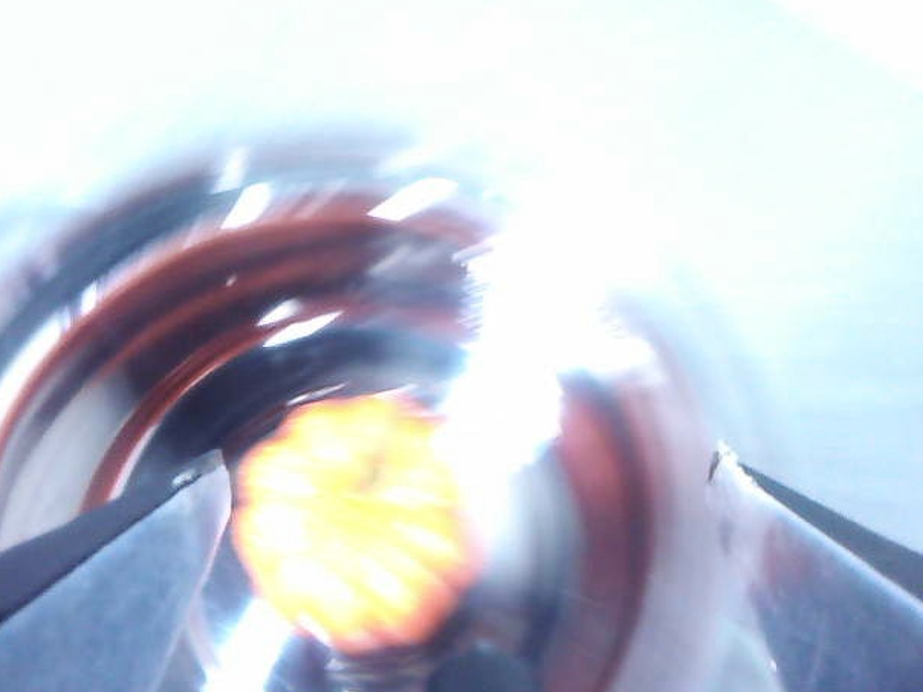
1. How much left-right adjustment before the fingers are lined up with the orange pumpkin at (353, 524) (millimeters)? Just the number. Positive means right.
-35
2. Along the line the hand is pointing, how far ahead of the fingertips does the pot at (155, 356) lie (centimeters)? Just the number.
12
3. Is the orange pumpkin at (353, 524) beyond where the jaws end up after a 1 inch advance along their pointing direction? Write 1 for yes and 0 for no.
1
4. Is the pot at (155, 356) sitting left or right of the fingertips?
left
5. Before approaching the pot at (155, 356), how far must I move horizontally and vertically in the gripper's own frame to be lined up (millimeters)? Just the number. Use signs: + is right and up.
-116, -27
